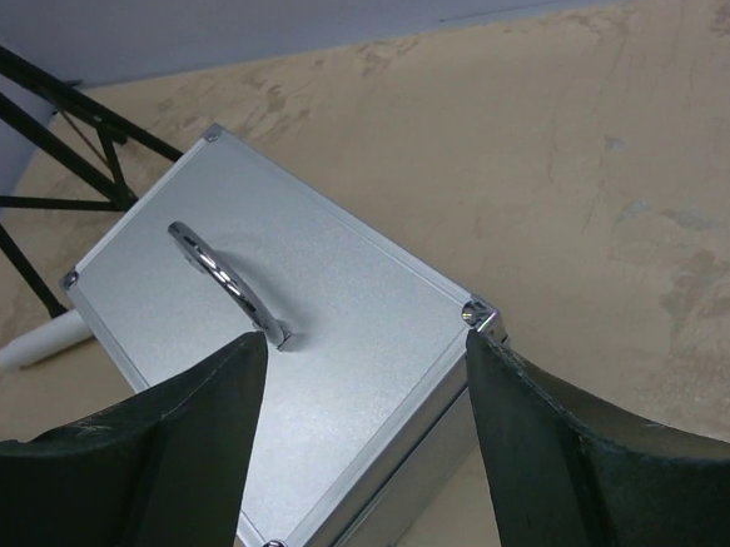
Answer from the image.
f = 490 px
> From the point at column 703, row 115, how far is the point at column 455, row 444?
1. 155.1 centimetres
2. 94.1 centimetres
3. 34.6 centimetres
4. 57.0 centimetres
3.
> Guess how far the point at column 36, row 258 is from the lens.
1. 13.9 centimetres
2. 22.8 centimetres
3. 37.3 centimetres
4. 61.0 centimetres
4.
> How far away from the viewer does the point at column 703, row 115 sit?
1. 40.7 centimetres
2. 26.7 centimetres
1.
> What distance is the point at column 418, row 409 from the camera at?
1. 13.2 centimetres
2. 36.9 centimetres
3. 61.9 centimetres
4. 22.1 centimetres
4.
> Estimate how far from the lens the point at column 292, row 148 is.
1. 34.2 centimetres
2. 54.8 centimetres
2.
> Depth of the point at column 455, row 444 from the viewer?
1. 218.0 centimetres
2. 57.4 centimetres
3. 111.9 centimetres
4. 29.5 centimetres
4.
